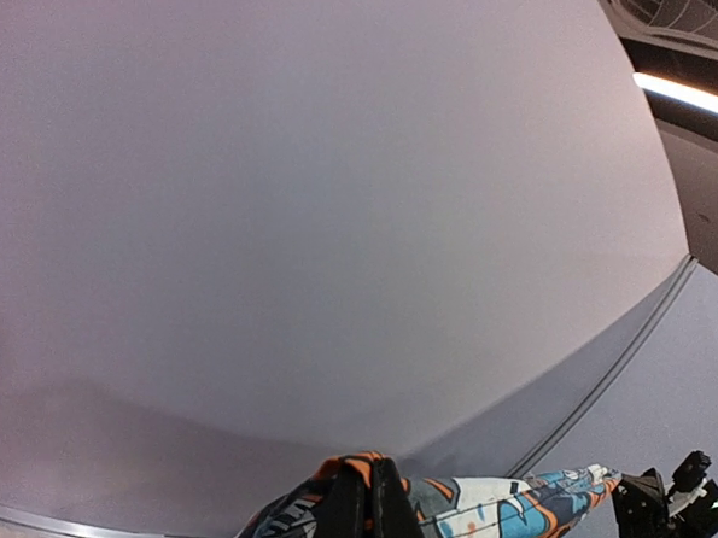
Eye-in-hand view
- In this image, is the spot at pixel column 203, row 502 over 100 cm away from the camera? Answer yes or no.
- No
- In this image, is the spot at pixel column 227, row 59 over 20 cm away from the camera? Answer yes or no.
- Yes
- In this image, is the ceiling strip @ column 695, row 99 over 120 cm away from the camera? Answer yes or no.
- Yes
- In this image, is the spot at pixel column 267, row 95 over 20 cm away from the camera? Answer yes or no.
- Yes
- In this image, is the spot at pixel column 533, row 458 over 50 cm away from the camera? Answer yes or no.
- Yes
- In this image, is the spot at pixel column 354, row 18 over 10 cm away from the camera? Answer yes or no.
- Yes
